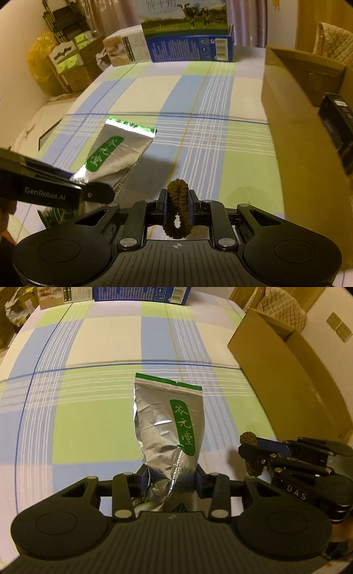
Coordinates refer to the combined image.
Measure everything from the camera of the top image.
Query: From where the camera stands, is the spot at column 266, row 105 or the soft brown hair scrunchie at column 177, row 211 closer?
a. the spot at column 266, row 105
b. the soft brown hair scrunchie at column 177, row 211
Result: b. the soft brown hair scrunchie at column 177, row 211
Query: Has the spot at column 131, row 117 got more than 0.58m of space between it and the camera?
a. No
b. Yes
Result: a. No
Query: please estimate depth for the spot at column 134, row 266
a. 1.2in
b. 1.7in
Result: b. 1.7in
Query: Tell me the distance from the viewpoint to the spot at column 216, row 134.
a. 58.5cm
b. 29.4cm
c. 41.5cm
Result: b. 29.4cm
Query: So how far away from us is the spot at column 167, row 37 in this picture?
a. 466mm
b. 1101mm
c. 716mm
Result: a. 466mm
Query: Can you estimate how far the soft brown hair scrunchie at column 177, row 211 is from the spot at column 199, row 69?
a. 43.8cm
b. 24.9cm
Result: a. 43.8cm
